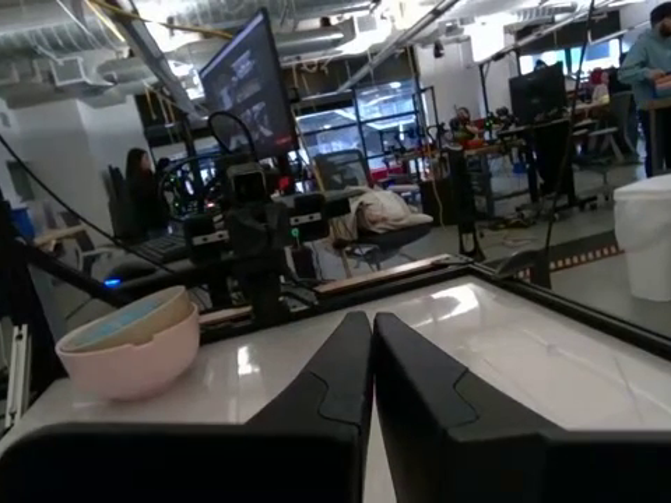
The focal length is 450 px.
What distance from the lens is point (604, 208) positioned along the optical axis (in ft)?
14.534

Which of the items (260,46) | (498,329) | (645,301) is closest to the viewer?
(498,329)

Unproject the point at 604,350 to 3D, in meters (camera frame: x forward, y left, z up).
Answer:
(0.483, -0.283, -0.104)

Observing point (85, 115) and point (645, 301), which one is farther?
point (85, 115)

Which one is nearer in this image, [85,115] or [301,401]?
[301,401]

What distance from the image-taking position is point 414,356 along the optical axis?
3.21 inches

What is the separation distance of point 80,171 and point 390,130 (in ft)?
10.800

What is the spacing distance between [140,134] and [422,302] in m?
4.782

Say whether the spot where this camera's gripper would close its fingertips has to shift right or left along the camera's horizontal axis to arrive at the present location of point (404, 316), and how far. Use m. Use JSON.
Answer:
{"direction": "right", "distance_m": 0.097}

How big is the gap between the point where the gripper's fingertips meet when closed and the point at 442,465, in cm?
5.0

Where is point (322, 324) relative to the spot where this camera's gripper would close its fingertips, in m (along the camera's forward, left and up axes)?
(0.617, 0.029, -0.098)

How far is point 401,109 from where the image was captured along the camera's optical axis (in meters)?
5.304

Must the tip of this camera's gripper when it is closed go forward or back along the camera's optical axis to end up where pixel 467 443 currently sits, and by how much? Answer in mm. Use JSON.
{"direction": "back", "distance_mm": 55}

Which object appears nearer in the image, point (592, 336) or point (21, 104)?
point (592, 336)

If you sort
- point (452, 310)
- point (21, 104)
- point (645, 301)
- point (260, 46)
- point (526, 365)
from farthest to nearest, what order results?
point (21, 104), point (645, 301), point (260, 46), point (452, 310), point (526, 365)

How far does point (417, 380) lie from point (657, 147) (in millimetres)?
4438

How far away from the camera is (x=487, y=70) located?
208.12 inches

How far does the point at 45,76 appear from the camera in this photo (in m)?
4.134

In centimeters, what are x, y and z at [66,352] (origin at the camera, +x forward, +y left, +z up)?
(53.4, 32.3, -12.2)

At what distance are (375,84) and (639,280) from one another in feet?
12.091

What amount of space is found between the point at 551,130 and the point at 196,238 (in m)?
4.373

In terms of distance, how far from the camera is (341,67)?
209.37 inches

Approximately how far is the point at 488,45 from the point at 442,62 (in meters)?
0.567

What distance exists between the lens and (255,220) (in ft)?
1.881

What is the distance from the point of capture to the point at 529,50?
530.1cm

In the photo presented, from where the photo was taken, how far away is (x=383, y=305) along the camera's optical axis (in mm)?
760

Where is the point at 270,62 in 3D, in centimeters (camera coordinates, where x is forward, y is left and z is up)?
(121.0, 17.4, 50.5)
